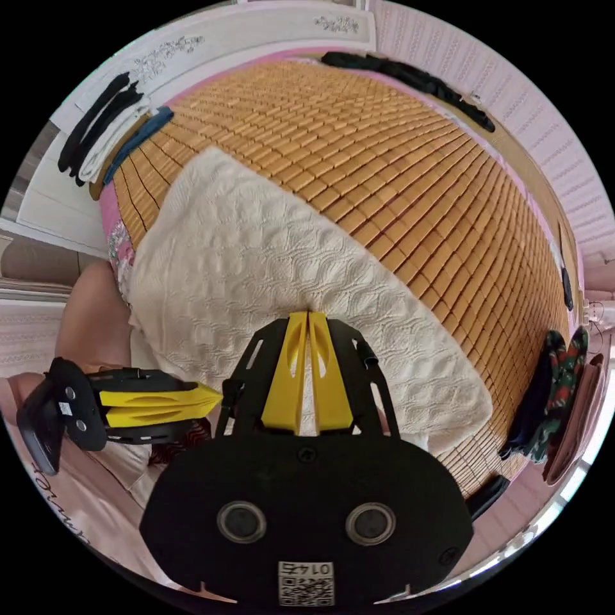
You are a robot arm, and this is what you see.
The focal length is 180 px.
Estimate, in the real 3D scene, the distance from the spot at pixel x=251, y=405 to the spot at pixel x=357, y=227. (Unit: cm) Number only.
20

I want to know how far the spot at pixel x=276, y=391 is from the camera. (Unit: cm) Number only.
7

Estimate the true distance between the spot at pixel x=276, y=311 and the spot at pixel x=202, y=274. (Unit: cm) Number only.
10

